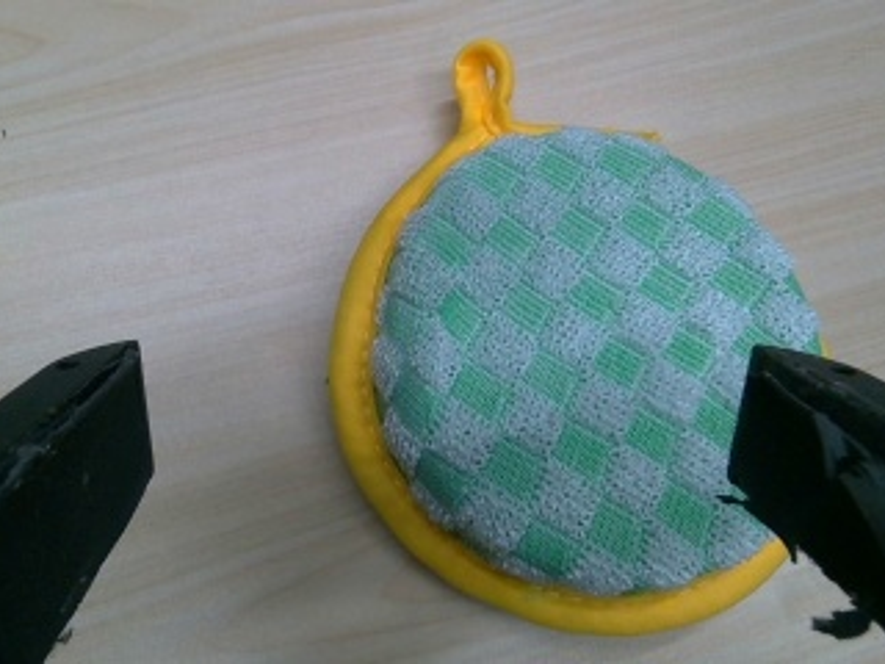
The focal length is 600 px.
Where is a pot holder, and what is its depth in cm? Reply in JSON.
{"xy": [568, 286], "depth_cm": 13.2}
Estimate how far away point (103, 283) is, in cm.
15.4
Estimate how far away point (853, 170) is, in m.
0.186
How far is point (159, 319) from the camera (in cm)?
15.3
